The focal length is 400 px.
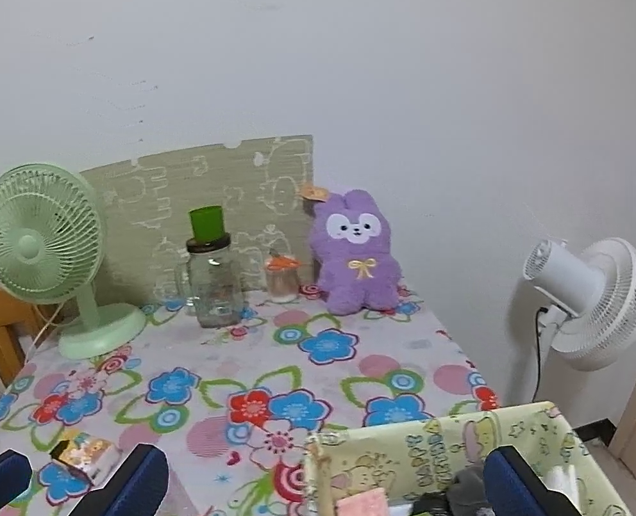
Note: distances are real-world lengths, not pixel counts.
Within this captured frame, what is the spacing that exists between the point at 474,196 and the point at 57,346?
0.849 metres

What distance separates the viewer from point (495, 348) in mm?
874

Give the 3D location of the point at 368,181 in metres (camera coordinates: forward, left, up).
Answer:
(0.721, -0.091, 0.144)

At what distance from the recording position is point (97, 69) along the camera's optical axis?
583mm

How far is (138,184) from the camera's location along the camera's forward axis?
666 millimetres

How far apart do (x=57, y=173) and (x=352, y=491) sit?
0.513m

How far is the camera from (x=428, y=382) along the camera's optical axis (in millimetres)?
444

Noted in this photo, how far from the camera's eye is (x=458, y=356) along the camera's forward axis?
491mm

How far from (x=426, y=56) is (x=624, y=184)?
23.93 inches

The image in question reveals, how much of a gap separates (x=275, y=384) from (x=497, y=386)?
28.03 inches

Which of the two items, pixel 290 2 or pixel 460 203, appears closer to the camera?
pixel 290 2

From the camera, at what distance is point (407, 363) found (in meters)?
0.483

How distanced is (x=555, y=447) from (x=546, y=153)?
71.0cm

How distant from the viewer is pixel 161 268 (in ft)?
2.355

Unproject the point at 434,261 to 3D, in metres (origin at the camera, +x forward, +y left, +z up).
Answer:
(0.786, -0.236, -0.002)

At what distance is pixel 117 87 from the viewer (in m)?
0.603

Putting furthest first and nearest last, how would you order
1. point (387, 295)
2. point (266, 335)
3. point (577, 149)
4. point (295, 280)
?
point (577, 149)
point (295, 280)
point (387, 295)
point (266, 335)

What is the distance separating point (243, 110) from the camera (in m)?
0.655

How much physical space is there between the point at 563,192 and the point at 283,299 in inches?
26.20

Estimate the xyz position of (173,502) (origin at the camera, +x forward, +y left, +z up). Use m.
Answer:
(0.288, 0.134, -0.214)

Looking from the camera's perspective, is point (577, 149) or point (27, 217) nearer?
point (27, 217)

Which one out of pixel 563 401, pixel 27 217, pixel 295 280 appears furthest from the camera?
pixel 563 401

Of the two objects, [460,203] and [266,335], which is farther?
[460,203]
